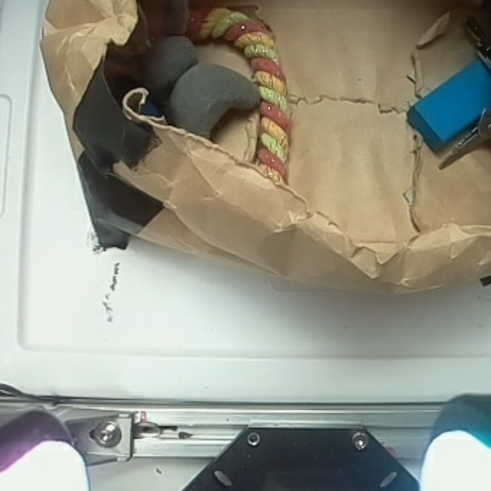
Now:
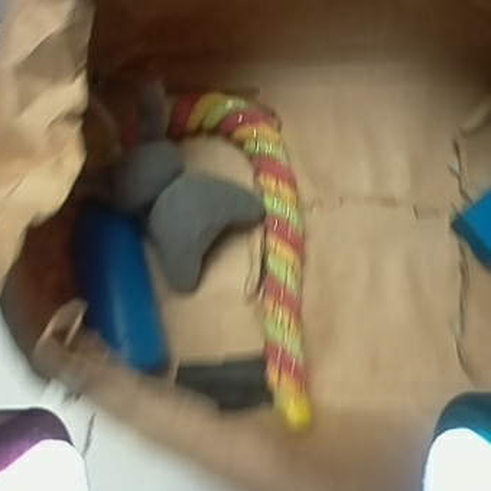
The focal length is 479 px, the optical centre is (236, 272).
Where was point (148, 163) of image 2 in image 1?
[171, 52]
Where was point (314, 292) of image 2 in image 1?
[297, 167]
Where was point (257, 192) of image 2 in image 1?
[255, 84]
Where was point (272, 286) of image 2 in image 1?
[265, 155]
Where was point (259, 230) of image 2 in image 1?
[255, 115]
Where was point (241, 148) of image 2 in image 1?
[242, 52]
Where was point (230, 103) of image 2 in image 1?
[235, 15]
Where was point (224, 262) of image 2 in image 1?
[228, 138]
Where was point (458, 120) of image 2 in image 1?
[415, 39]
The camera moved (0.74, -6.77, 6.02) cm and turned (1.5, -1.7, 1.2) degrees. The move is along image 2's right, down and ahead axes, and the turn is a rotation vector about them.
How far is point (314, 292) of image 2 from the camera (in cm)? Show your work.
Same point in image 1: (297, 167)
Lens distortion: small
Without the rotation = (297, 167) rotated by (-1.5, 1.7, -1.2) degrees = (309, 178)
Shift in y = 178 - 292 = -114 px
Pixels from centre = 178 - 272 = -94 px
Depth = (focal length * move down - pixels from centre * move ahead) / shift = (479 * (-6.77) - (-94) * 6.02) / (-114) = (-3242.83 - (-565.88)) / (-114) = -2676.95 / (-114) = 23.5 cm
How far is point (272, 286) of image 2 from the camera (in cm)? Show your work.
Same point in image 1: (265, 155)
Lens distortion: small
Without the rotation = (265, 155) rotated by (-1.5, 1.7, -1.2) degrees = (277, 167)
Shift in y = 167 - 286 = -119 px
Pixels from centre = 167 - 272 = -105 px
Depth = (focal length * move down - pixels from centre * move ahead) / shift = (479 * (-6.77) - (-105) * 6.02) / (-119) = (-3242.83 - (-632.1)) / (-119) = -2610.73 / (-119) = 21.9 cm
